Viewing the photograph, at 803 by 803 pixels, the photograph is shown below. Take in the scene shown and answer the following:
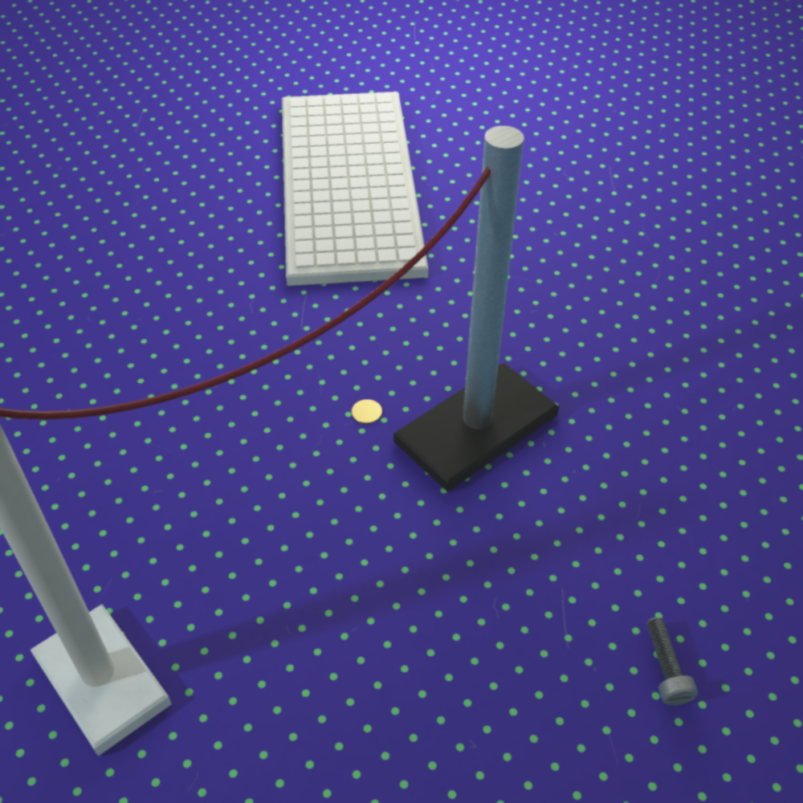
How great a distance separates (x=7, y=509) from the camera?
480 mm

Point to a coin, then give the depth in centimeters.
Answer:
(366, 411), 79.8 centimeters

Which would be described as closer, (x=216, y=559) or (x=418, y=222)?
(x=216, y=559)

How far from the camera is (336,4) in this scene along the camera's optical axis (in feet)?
4.127

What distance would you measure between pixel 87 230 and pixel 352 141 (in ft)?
0.934

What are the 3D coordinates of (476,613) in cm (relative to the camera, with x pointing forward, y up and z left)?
(67.9, -14.7, -5.2)

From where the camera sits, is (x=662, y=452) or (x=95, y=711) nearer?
(x=95, y=711)

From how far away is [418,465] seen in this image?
29.98 inches

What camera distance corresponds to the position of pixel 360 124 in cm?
105.2

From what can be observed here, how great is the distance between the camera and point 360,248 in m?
0.911

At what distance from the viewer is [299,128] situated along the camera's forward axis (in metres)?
1.041

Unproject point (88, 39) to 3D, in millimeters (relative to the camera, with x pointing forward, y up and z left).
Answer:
(1196, 442, 382)

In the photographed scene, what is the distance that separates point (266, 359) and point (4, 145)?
651mm

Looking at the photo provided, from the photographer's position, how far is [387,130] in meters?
1.039

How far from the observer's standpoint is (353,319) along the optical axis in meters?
0.873

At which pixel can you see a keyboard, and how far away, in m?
(348, 190), 0.974 m

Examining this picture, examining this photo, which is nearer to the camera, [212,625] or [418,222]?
[212,625]

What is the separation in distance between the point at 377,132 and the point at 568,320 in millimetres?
322

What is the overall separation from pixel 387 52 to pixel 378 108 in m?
0.150
